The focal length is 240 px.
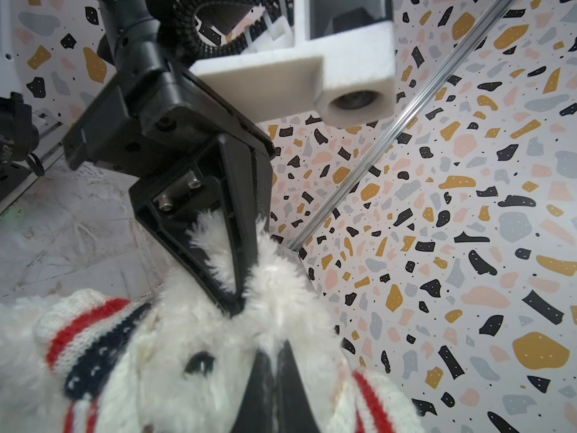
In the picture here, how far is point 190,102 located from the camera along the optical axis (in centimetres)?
8.6

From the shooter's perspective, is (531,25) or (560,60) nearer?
(560,60)

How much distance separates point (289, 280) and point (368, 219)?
72.3 cm

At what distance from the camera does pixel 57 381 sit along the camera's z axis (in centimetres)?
9.2

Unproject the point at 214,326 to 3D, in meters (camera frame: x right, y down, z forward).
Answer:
(-0.033, 0.046, 0.107)

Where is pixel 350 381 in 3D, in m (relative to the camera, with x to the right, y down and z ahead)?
(0.024, 0.061, 0.098)

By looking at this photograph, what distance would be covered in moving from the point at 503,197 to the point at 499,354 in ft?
0.997

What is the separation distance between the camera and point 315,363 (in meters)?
0.092

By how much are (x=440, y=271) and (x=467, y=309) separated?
88mm

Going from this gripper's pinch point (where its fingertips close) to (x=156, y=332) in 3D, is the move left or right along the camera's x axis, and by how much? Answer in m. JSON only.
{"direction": "left", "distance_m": 0.053}

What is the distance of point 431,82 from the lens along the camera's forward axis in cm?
77.1

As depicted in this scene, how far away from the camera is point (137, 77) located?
8.4 cm

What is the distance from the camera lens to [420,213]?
677 millimetres

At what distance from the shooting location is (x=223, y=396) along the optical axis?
0.288ft

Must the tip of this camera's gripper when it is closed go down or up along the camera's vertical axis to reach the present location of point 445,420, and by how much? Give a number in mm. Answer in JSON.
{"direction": "down", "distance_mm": 318}

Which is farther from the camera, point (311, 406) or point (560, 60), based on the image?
point (560, 60)

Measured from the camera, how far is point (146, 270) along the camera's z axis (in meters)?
0.412

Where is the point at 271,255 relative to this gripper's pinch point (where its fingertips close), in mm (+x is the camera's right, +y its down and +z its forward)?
(-2, -32, 22)

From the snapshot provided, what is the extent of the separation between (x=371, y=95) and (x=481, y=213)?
24.58 inches

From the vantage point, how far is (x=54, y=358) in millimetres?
93

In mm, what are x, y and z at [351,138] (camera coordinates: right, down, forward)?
(204, -240, 811)

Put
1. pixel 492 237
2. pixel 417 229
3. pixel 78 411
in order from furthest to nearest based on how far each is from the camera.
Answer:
pixel 417 229 → pixel 492 237 → pixel 78 411

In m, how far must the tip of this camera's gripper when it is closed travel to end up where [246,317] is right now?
0.016

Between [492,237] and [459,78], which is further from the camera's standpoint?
[459,78]

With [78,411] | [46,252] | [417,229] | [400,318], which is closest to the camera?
[78,411]

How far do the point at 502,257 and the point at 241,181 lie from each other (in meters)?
0.627

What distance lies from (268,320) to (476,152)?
29.26 inches
